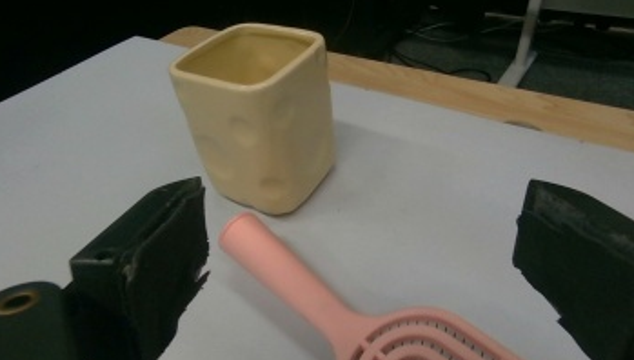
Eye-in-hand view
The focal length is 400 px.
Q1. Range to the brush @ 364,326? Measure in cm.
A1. around 19.9 cm

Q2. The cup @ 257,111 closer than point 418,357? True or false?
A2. false

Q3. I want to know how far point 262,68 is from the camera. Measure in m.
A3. around 0.301 m

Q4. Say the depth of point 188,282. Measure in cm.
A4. around 8.3 cm

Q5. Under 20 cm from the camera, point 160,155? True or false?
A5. false

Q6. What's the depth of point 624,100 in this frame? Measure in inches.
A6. around 54.0 in

